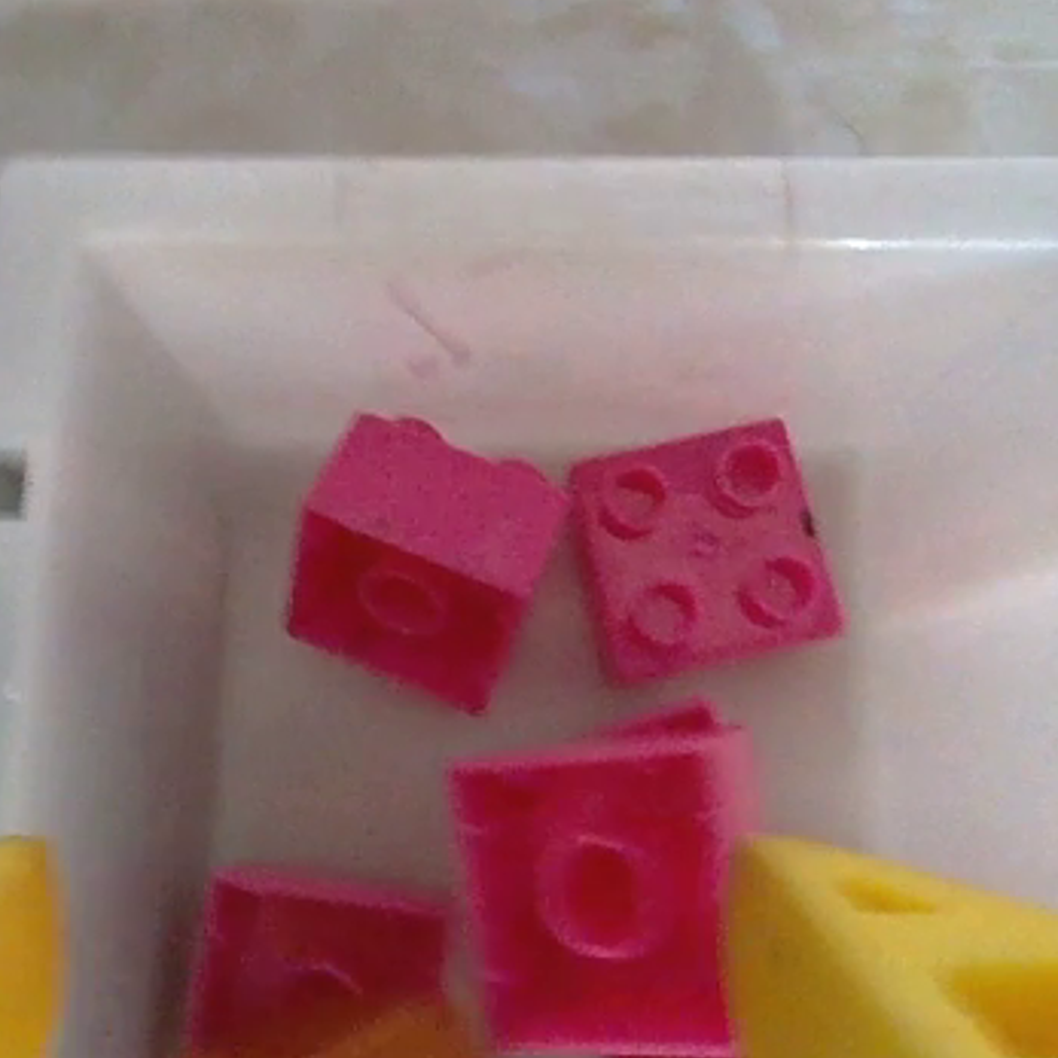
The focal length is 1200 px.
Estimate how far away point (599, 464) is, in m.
0.170
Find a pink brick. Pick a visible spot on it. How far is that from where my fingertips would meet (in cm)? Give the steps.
Where the fingertips would meet: pixel (395, 899), depth ≈ 9.3 cm
Pink brick: pixel (596, 885), depth ≈ 13.5 cm
Forward = object depth − fingertip depth = 13.5 − 9.3 = 4.2 cm
Right of the fingertips ≈ 2.3 cm
Down from the fingertips ≈ 1.4 cm
Straight-line distance = √(forward² + right² + down²) = √(4.2² + 2.3² + 1.4²) = 5.0 cm
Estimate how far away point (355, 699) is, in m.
0.183
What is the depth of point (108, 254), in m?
0.124
